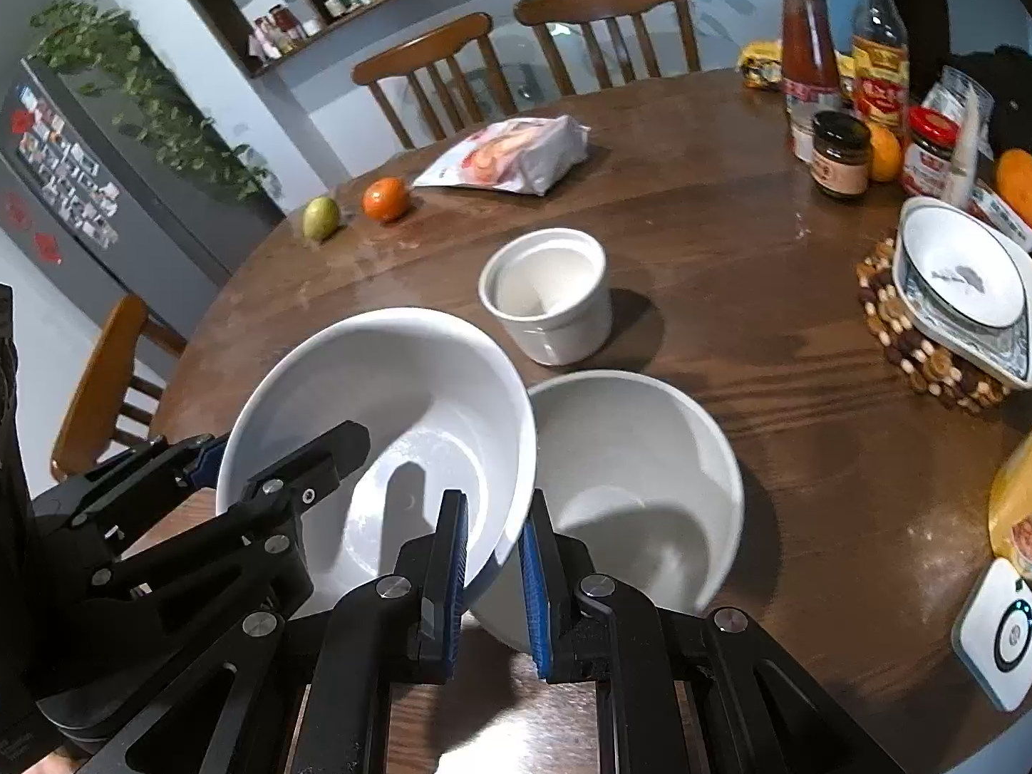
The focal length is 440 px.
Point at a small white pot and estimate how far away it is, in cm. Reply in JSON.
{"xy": [549, 293], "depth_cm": 32.1}
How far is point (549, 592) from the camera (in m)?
0.078
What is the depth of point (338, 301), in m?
0.476
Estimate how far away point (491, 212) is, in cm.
45.2
